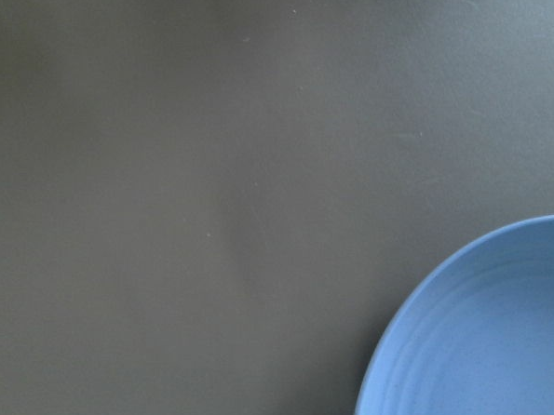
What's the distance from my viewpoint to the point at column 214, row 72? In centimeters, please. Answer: Roughly 22.6 cm.
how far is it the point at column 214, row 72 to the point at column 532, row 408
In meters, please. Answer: Roughly 0.235 m.
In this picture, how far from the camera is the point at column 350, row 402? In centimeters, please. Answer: Roughly 20.9 cm.
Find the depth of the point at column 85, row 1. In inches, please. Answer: Roughly 8.9 in.
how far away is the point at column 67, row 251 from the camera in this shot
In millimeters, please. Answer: Roughly 207 mm.
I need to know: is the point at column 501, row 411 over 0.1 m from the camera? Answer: Yep.
